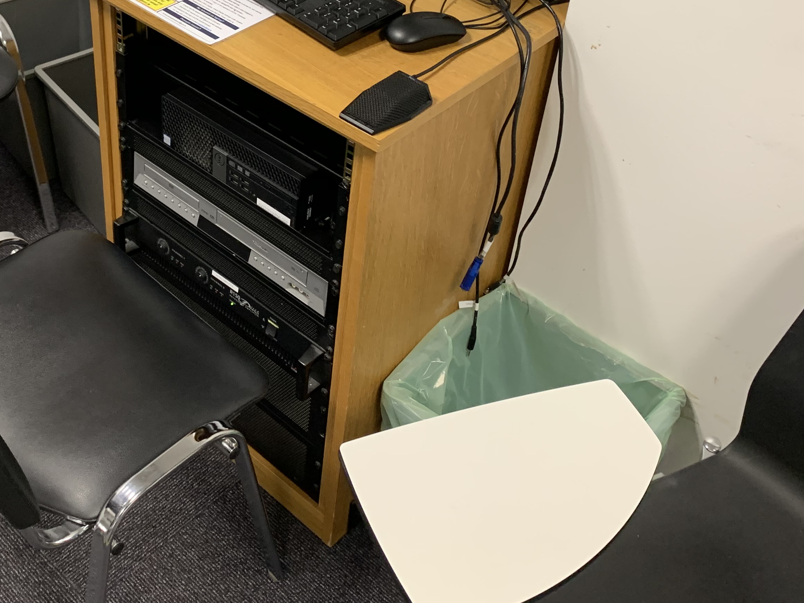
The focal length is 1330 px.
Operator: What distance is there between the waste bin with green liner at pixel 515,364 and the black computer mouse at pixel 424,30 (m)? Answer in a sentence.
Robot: Taking depth into account, the waste bin with green liner at pixel 515,364 and the black computer mouse at pixel 424,30 are 0.60 m apart.
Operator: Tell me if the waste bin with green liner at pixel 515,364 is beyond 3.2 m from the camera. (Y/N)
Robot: N
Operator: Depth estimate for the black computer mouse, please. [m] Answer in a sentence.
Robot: The black computer mouse is at a depth of 1.60 m.
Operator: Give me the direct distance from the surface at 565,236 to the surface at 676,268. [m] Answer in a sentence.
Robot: Taking depth into account, the surface at 565,236 and the surface at 676,268 are 0.17 m apart.
